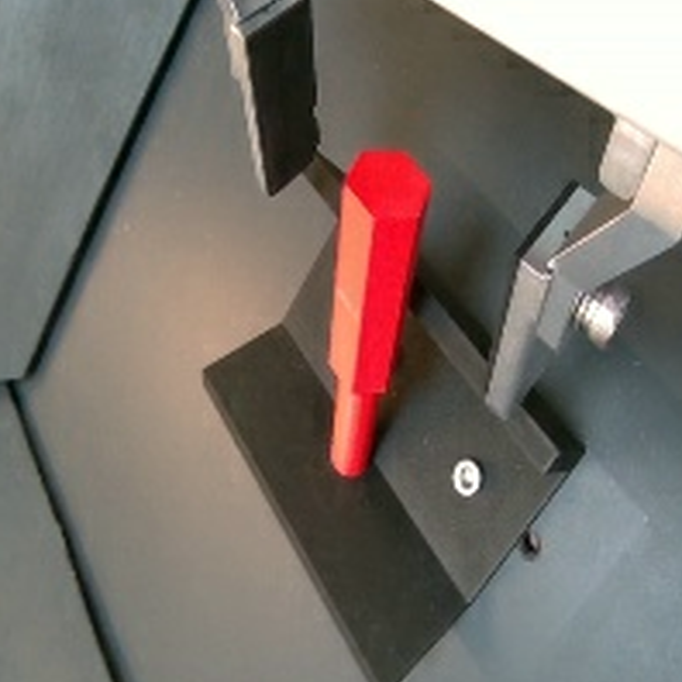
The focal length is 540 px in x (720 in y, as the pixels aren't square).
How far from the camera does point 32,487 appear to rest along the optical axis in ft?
1.102

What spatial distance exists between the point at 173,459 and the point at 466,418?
16.3 centimetres

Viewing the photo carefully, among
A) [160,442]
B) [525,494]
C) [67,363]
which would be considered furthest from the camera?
[67,363]

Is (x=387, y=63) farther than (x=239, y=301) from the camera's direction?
No

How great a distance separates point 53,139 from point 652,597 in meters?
0.339

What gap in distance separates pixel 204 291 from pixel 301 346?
0.073m

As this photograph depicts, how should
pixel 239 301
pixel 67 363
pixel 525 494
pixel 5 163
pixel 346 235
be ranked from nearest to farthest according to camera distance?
pixel 346 235 → pixel 525 494 → pixel 239 301 → pixel 5 163 → pixel 67 363

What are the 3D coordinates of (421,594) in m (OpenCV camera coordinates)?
(0.029, 0.067, 0.187)

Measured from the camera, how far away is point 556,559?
17.9cm

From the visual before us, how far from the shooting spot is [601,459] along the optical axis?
175mm

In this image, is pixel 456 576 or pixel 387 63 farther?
pixel 387 63

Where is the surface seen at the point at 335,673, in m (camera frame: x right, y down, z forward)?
(-0.002, 0.105, 0.220)

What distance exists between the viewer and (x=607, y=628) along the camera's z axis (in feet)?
0.553

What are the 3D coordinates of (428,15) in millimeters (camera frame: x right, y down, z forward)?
(37, -102, 226)

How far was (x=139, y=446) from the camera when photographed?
29.9 centimetres

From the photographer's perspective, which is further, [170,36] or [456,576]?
[170,36]

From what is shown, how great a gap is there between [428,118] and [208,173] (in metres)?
0.126

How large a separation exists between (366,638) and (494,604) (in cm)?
4.9

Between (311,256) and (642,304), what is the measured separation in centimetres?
13.6

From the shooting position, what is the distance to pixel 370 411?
185mm

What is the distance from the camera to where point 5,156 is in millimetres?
318

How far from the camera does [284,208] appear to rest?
0.259 meters

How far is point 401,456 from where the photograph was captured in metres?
0.206
